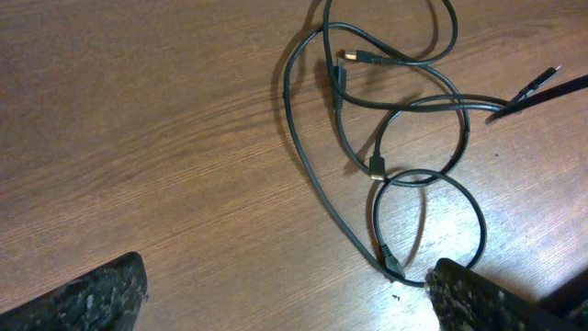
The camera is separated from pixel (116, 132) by 10.5 inches.
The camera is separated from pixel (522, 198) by 14.3 inches.
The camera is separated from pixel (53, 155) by 10.0 inches.
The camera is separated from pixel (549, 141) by 15.2 inches.
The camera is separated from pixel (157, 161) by 10.7 inches.
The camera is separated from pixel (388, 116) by 13.2 inches.
